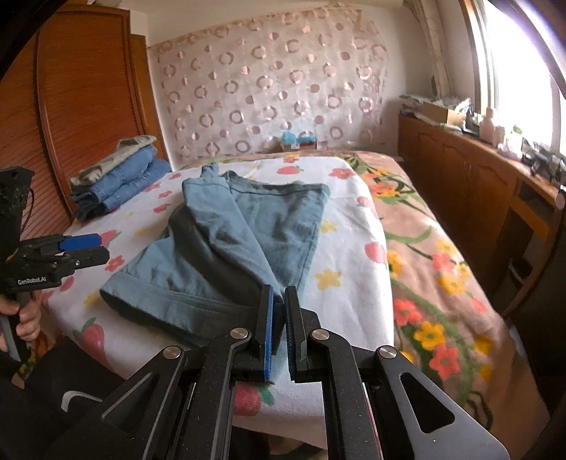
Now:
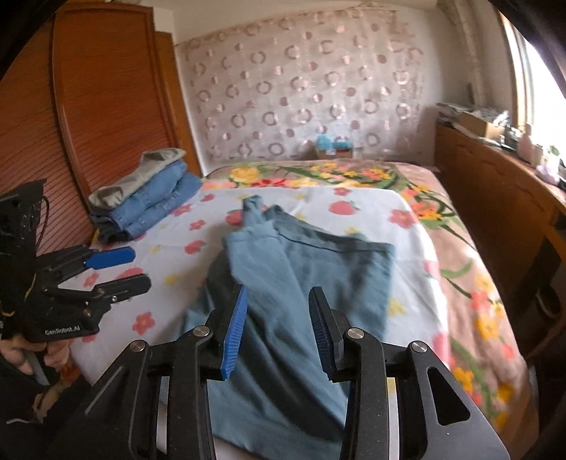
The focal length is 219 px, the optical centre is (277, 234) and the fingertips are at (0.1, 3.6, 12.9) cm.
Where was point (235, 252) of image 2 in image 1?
[190, 191]
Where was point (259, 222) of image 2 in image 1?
[213, 176]
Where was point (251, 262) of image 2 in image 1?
[203, 199]
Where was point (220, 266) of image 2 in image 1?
[179, 208]
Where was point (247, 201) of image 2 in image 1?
[205, 166]
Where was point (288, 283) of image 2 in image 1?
[233, 212]
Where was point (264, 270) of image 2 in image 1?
[214, 205]
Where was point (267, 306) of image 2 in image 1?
[212, 220]
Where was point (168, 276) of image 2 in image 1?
[138, 230]
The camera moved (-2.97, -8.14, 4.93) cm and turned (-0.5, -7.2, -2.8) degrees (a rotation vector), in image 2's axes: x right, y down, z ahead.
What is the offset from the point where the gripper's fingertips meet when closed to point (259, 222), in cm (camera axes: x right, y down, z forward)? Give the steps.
Match in image 1: (213, 176)
Lens distortion: small
Without the rotation = (213, 176) rotated by (0.5, 7.2, 2.8) degrees = (245, 173)
Disparity in y = 173 - 222 = -49 px
Pixels from centre = 173 - 234 = -61 px
Depth = (focal length * move down - pixels from centre * move ahead) / disparity = (219 * (-8.14) - (-61) * 4.93) / (-49) = (-1782.66 - (-300.73)) / (-49) = -1481.93 / (-49) = 30.2 cm
Right of the camera = (x - centre x) * depth / focal length = (259 - 277) * 30.2 / 219 = -2.5 cm
Down from the camera = (y - centre y) * depth / focal length = (222 - 234) * 30.2 / 219 = -1.7 cm
From the fingertips = (right, down, depth) - fingertips = (-2.5, -1.7, 30.2) - (0.1, 3.6, 12.9) = (-2.6, -5.3, 17.3) cm
Between the fingers? no
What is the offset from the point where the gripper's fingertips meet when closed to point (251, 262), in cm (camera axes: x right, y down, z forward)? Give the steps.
Match in image 1: (203, 199)
Lens distortion: small
Without the rotation = (203, 199) rotated by (0.5, 7.2, 2.8) degrees = (234, 195)
Disparity in y = 195 - 262 = -67 px
Pixels from centre = 195 - 234 = -39 px
Depth = (focal length * move down - pixels from centre * move ahead) / disparity = (219 * (-8.14) - (-39) * 4.93) / (-67) = (-1782.66 - (-192.27)) / (-67) = -1590.39 / (-67) = 23.7 cm
Right of the camera = (x - centre x) * depth / focal length = (251 - 277) * 23.7 / 219 = -2.8 cm
Down from the camera = (y - centre y) * depth / focal length = (262 - 234) * 23.7 / 219 = 3.0 cm
From the fingertips = (right, down, depth) - fingertips = (-2.8, 3.0, 23.7) - (0.1, 3.6, 12.9) = (-2.9, -0.6, 10.8) cm
Between the fingers? no
